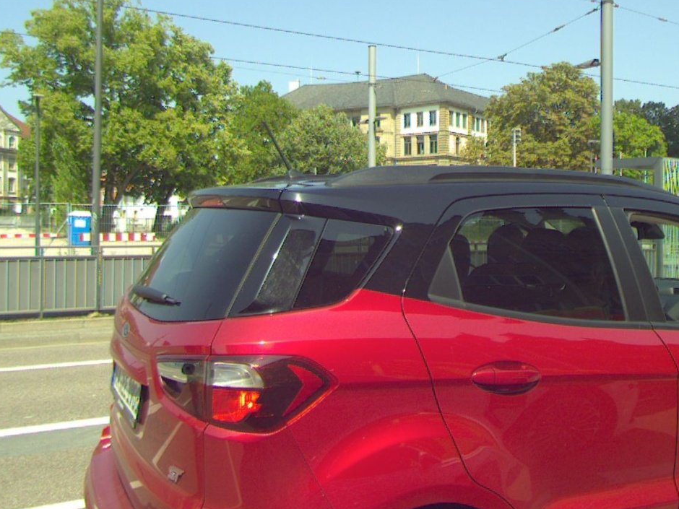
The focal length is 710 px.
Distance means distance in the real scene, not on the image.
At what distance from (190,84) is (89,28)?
204ft

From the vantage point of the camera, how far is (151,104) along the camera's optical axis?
202ft

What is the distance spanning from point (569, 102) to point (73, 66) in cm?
5010

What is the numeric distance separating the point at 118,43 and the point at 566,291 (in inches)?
2399

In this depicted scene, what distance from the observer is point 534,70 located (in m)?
76.5

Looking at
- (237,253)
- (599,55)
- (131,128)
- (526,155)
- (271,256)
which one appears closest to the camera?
(237,253)

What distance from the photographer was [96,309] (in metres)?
10.2

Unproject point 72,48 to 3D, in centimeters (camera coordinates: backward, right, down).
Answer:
(-5724, -2129, -1587)

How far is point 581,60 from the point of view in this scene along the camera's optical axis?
48.0 ft

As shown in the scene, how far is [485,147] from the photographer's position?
77.3m

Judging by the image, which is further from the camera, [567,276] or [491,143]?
[491,143]

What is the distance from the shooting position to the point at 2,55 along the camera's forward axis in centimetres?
5561

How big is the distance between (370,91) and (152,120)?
130 feet

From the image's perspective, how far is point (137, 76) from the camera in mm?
60463

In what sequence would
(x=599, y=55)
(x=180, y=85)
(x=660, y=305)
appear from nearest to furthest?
(x=660, y=305) → (x=599, y=55) → (x=180, y=85)

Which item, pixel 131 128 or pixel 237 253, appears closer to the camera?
pixel 237 253

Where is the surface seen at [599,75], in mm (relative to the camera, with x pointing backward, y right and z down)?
(-14220, 5368, -3540)

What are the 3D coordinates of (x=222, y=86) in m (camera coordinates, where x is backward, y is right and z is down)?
(-67.72, -11.09, -15.44)

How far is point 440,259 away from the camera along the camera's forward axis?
6.88ft

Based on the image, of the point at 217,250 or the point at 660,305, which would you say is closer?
the point at 217,250

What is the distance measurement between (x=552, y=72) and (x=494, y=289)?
7954cm

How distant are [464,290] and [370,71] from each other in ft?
69.0

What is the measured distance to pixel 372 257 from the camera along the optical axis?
209 centimetres
